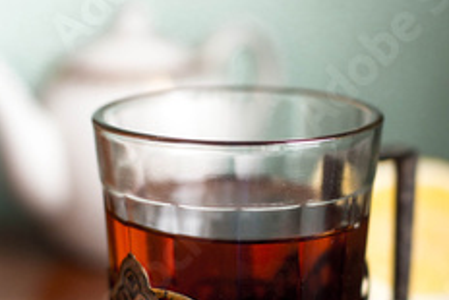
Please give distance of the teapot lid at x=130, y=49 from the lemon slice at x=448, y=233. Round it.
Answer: approx. 14 cm
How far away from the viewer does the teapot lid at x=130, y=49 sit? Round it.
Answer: approx. 61 cm
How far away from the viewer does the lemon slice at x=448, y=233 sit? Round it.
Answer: approx. 58 cm
